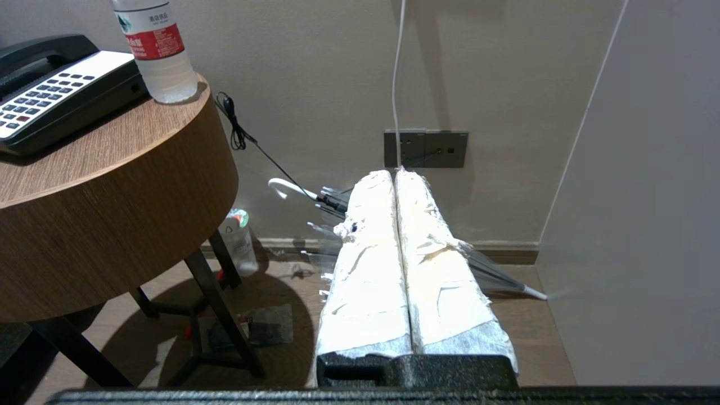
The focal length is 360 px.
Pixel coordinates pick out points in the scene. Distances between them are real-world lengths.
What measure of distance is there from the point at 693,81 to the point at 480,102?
1.068ft

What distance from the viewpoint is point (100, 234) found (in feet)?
1.287

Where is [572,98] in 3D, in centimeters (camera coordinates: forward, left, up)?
(70.2, -41.4, 20.7)

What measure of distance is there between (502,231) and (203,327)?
0.797 meters

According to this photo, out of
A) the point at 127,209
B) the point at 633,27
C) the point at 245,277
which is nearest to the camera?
the point at 127,209

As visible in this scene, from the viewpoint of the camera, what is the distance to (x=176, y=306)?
0.898 meters

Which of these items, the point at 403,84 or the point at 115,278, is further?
the point at 403,84

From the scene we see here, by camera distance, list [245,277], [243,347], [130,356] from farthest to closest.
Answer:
[245,277] → [130,356] → [243,347]

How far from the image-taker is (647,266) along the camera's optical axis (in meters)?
0.540

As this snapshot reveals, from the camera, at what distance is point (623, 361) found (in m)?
0.603

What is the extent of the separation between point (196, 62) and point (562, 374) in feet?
3.279

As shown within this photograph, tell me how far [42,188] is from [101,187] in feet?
0.193

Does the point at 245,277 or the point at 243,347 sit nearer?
the point at 243,347

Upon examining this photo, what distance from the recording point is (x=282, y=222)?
0.978 metres

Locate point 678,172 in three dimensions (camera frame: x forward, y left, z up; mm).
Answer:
(479, -425, 41)

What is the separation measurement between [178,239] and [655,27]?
28.96 inches

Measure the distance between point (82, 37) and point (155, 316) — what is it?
0.679m

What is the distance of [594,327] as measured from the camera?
0.692 metres

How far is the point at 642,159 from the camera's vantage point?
55.0 cm

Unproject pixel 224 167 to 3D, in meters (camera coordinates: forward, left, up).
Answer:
(0.542, 0.205, 0.055)

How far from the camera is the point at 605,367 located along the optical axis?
2.151 feet

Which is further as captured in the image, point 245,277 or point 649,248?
point 245,277

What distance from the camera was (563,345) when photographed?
82.1 centimetres
